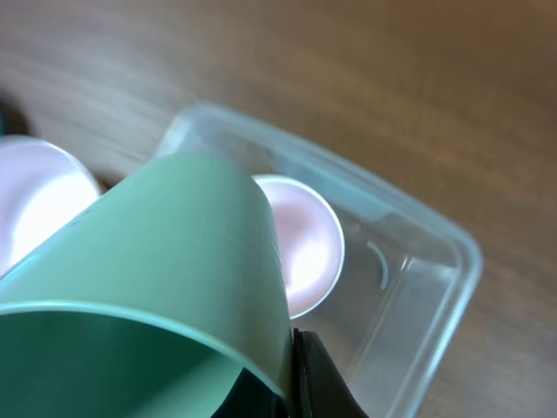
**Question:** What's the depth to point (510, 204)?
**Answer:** Point (510, 204) appears at a camera distance of 28.9 cm.

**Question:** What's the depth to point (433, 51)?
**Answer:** Point (433, 51) appears at a camera distance of 30.4 cm.

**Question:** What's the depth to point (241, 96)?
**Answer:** Point (241, 96) appears at a camera distance of 31.1 cm.

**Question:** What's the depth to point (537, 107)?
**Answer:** Point (537, 107) appears at a camera distance of 29.4 cm.

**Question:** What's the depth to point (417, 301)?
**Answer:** Point (417, 301) appears at a camera distance of 28.7 cm.

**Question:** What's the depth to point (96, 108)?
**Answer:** Point (96, 108) appears at a camera distance of 31.8 cm.

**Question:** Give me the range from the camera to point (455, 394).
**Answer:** The distance between the lens and point (455, 394) is 27.9 cm.

